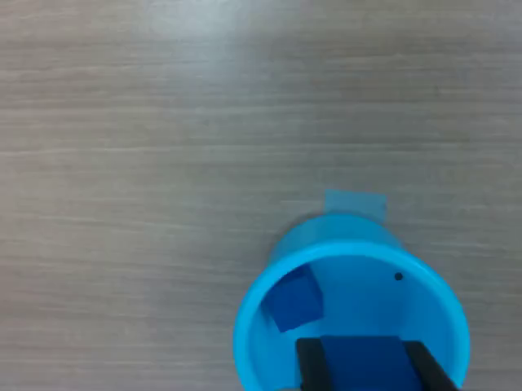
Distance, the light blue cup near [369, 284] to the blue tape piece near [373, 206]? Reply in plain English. Around 4.4 centimeters, point to point.
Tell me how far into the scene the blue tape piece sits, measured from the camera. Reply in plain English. It's roughly 27.4 centimeters from the lens.
